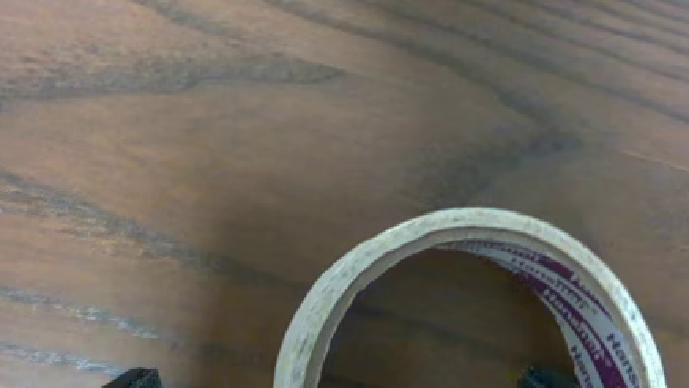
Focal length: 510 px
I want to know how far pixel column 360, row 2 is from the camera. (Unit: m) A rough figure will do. 0.15
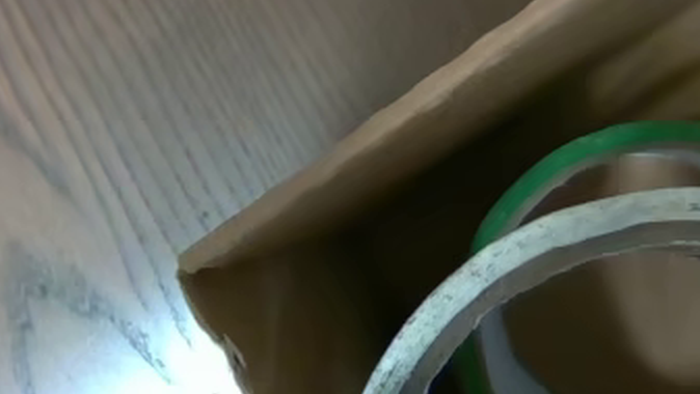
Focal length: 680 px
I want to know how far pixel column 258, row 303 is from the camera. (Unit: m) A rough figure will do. 0.13
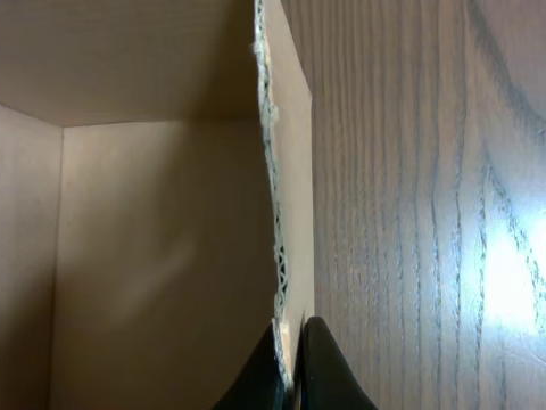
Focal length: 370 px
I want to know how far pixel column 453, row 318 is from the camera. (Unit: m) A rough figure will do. 0.16
